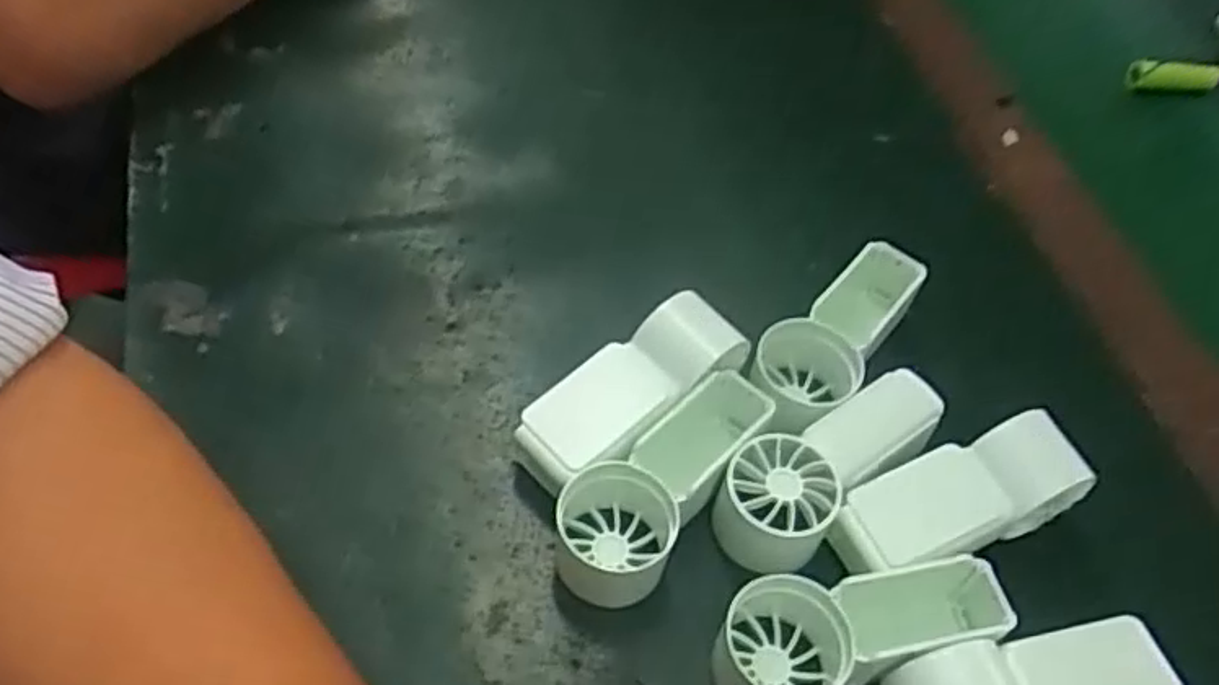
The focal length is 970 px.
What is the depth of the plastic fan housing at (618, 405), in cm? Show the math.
Opposite edges: (526, 469), (725, 319)
True span ≈ 9.3 cm
Apparent span = sqrt((725 - 526)^2 + (469 - 319)^2) = 249 px
Depth = focal length * true span / apparent span = 970 * 9.3 / 249 = 36.2 cm
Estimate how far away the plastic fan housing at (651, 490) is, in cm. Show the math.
Opposite edges: (729, 370), (575, 596)
True span ≈ 9.7 cm
Apparent span = sqrt((729 - 575)^2 + (596 - 370)^2) = 273 px
Depth = focal length * true span / apparent span = 970 * 9.7 / 273 = 34.5 cm
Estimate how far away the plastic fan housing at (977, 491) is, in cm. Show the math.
Opposite edges: (835, 552), (1077, 450)
True span ≈ 9.3 cm
Apparent span = sqrt((1077 - 835)^2 + (552 - 450)^2) = 263 px
Depth = focal length * true span / apparent span = 970 * 9.3 / 263 = 34.3 cm
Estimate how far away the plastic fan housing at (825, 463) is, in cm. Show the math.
Opposite edges: (725, 553), (912, 371)
True span ≈ 9.4 cm
Apparent span = sqrt((912 - 725)^2 + (553 - 371)^2) = 261 px
Depth = focal length * true span / apparent span = 970 * 9.4 / 261 = 34.9 cm
